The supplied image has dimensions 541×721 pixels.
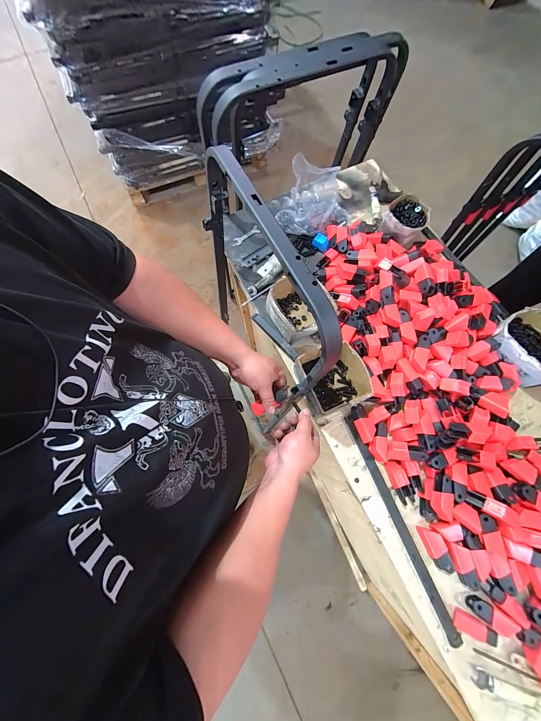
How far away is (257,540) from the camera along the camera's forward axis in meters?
0.33

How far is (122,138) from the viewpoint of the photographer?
147.2cm

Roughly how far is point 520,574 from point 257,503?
601 millimetres

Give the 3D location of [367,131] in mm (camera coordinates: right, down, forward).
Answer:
(307, -727, 814)

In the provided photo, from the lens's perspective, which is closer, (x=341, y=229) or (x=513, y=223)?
(x=341, y=229)

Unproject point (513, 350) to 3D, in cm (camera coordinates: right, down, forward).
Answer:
(58.9, -2.5, 62.2)

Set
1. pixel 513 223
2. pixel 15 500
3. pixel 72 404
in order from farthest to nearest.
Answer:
pixel 513 223 → pixel 72 404 → pixel 15 500

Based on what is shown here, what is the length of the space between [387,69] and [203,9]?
47.41 inches

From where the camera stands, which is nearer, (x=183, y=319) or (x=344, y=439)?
(x=183, y=319)

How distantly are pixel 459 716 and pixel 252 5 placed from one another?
8.782ft

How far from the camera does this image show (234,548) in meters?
0.32

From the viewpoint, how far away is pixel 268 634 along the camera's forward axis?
3.808 ft

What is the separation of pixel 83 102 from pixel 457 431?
2.17 metres

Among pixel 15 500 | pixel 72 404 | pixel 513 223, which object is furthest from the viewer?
pixel 513 223

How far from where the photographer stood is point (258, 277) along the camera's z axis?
75.2 cm

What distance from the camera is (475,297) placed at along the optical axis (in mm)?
663

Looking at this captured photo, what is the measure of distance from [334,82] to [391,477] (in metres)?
2.62

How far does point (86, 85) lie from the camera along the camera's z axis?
1274 millimetres

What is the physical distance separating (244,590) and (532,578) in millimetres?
623

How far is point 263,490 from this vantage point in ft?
1.27

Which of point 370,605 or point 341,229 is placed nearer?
point 341,229

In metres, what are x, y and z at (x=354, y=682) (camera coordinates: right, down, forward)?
(0.378, 1.442, 1.150)

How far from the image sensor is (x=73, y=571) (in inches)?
5.98
